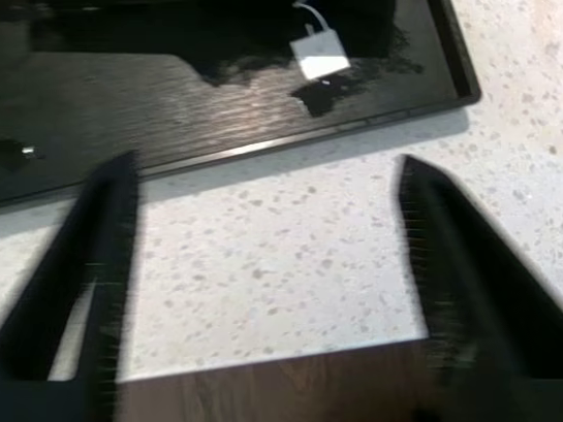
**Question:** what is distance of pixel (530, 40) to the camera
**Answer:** Roughly 336 millimetres.

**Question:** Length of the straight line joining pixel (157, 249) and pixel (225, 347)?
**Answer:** Roughly 54 millimetres.

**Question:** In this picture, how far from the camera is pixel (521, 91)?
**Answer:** Roughly 331 millimetres.

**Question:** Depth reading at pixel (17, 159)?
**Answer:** Roughly 303 millimetres.

